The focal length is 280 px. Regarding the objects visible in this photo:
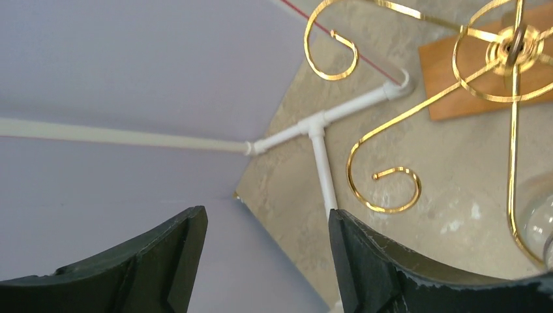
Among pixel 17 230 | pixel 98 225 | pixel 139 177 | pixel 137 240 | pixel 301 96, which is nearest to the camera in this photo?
pixel 137 240

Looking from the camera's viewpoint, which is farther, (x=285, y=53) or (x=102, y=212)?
(x=285, y=53)

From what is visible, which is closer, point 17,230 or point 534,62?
point 534,62

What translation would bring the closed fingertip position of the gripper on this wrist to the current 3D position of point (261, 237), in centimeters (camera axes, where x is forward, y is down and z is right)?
(54.0, 16.7, -4.1)

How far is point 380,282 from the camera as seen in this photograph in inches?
2.68

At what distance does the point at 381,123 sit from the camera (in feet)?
1.708

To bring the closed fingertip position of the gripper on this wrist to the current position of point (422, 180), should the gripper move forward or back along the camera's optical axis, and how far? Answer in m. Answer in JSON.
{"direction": "forward", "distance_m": 0.322}

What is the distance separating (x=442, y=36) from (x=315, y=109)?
0.265m

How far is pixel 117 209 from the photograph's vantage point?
1.783 ft

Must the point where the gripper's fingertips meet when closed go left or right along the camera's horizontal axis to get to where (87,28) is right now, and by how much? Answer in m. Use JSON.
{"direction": "left", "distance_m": 0.261}

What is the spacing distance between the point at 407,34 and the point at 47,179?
664 mm

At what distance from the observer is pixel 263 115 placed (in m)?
0.682

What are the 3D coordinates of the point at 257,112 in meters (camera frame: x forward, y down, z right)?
(0.661, -0.110, -0.056)

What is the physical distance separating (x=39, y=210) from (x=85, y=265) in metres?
0.522

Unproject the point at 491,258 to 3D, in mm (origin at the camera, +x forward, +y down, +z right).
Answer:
(404, 145, 307)

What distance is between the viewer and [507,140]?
402mm

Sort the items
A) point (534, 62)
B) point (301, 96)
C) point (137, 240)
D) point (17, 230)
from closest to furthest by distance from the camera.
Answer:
point (137, 240), point (534, 62), point (17, 230), point (301, 96)

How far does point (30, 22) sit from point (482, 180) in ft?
2.140

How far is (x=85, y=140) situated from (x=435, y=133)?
562mm

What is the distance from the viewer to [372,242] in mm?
88

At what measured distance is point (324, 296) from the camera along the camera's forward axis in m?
0.572

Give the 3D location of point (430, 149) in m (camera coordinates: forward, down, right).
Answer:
(0.466, -0.016, 0.250)

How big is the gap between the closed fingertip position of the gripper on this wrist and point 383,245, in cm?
7.3

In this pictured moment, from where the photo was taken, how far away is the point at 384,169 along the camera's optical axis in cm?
51.2

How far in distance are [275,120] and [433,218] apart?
0.404 m

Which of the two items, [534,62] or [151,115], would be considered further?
[151,115]

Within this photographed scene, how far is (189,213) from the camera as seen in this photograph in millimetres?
119
